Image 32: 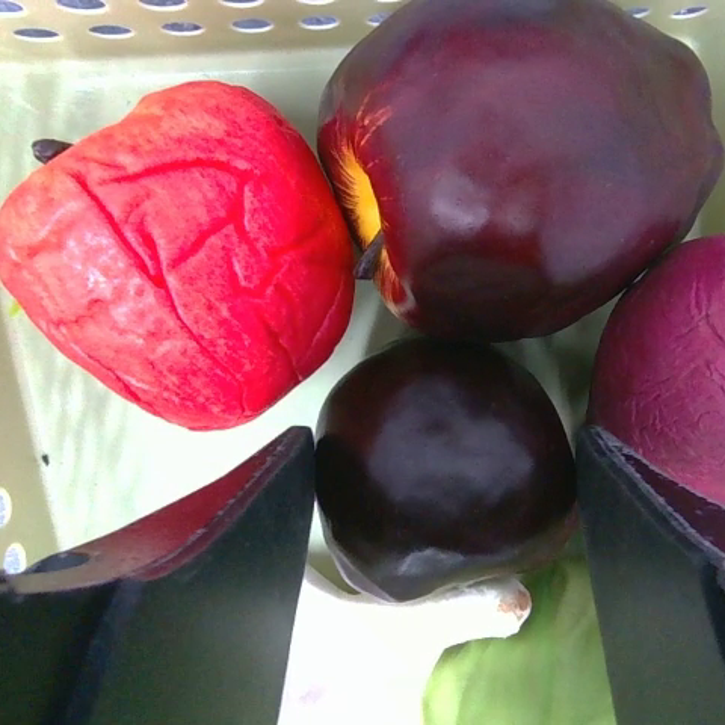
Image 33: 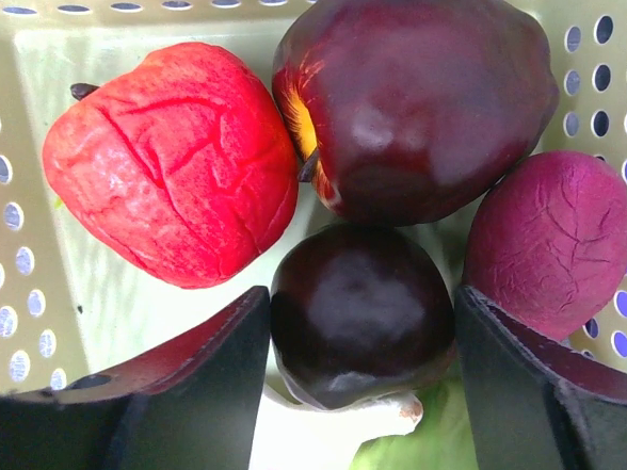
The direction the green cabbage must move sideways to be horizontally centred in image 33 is left.
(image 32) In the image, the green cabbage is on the right.
